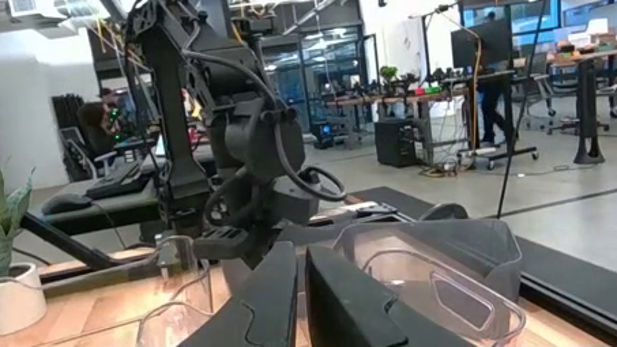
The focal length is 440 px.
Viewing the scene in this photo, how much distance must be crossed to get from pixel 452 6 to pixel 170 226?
5350mm

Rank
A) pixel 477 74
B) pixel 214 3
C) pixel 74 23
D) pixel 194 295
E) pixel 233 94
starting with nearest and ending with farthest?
1. pixel 233 94
2. pixel 194 295
3. pixel 214 3
4. pixel 477 74
5. pixel 74 23

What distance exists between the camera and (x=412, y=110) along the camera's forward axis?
5185mm

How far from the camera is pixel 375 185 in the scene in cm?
430.0

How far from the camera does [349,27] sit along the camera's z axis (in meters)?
5.624

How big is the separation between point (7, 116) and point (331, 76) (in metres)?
4.010

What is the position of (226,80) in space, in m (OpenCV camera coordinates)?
(-0.087, -0.098, 0.464)

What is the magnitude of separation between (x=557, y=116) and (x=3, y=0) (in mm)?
6300

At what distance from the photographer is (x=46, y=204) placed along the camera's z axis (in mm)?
1061

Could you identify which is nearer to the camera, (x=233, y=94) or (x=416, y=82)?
(x=233, y=94)

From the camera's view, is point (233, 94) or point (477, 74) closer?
point (233, 94)

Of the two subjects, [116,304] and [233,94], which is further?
[116,304]

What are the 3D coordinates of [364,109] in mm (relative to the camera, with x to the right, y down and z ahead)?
(707, -828, 5857)

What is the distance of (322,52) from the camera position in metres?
5.628

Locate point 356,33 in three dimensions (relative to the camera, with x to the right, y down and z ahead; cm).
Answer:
(58.0, -175.4, 564.7)

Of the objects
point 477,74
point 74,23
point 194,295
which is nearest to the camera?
point 194,295

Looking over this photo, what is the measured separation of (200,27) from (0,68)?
18.734 feet

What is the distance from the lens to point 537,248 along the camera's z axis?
263.7 cm

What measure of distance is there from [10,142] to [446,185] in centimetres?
493.8

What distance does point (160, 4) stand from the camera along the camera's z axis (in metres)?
0.559

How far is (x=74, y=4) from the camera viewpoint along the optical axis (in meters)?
4.805

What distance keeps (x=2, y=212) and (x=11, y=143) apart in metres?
5.448

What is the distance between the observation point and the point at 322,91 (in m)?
5.691
